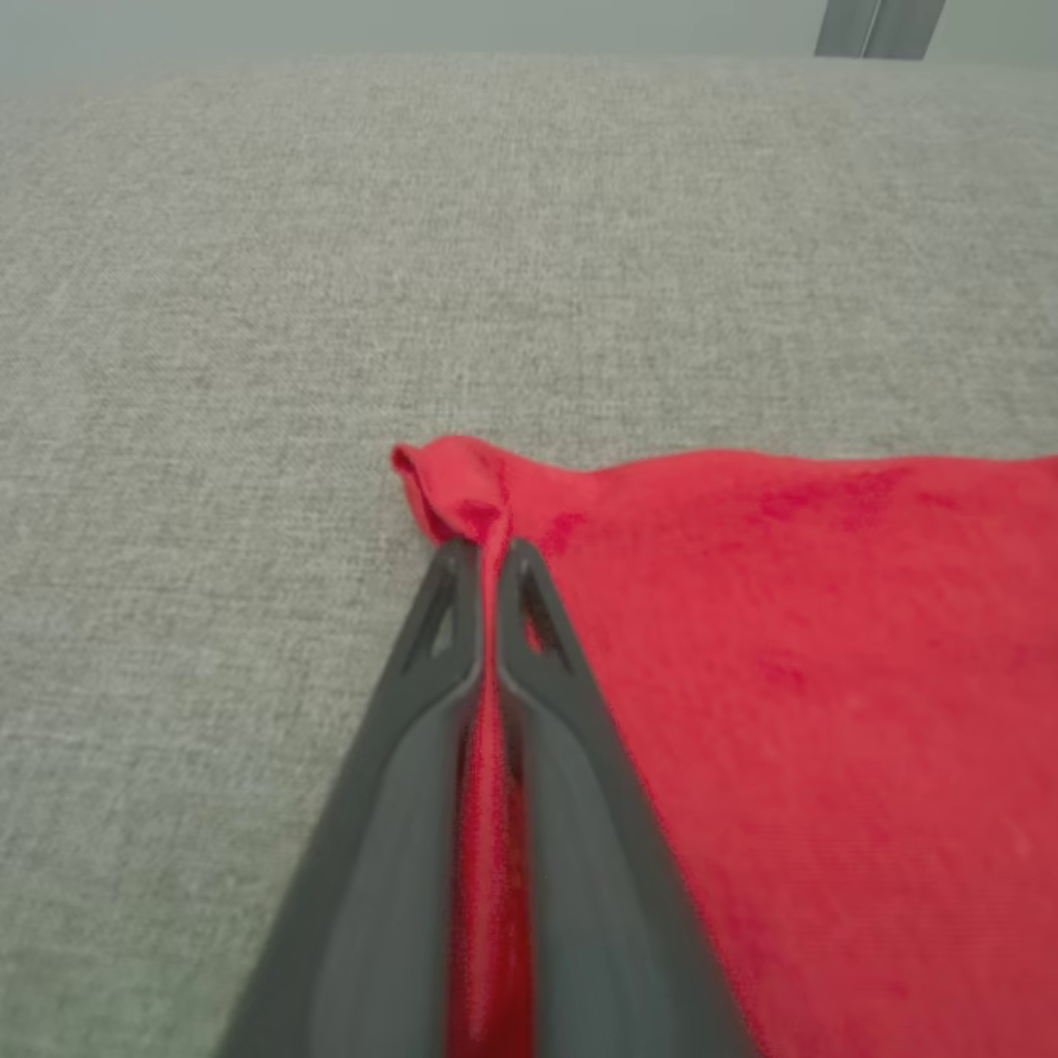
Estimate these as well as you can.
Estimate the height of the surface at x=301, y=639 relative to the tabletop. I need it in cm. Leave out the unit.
0.0
